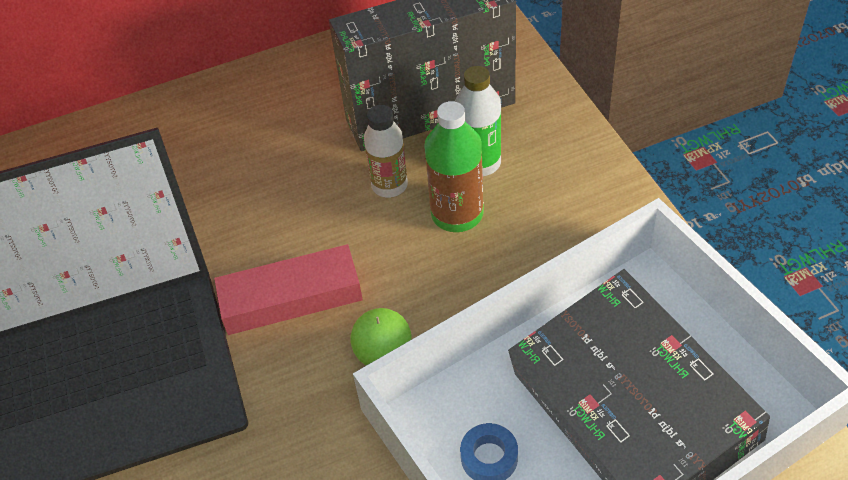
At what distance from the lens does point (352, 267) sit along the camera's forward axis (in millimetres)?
1157

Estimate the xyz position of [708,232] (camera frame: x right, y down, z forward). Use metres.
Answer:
(0.636, -0.017, 2.260)

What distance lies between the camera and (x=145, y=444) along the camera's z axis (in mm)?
1057

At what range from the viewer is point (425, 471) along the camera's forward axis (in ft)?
3.114

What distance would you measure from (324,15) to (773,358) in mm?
781

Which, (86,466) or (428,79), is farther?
(428,79)

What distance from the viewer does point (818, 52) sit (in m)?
2.597

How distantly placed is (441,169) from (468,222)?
0.100 metres

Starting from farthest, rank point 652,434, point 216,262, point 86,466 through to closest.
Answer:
point 216,262 > point 86,466 > point 652,434

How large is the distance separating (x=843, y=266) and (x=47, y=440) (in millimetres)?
1720

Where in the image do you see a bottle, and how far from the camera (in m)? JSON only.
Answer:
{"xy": [483, 114], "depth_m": 1.194}

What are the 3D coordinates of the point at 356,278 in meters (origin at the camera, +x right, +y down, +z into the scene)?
(-0.077, 0.044, 1.147)

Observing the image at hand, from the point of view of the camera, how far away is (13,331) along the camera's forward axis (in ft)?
3.786

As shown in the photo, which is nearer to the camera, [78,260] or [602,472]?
[602,472]

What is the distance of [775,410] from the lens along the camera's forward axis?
1.044m

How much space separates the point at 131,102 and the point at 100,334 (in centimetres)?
39.5

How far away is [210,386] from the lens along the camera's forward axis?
1.096 meters

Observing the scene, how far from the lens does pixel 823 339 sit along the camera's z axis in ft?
6.790
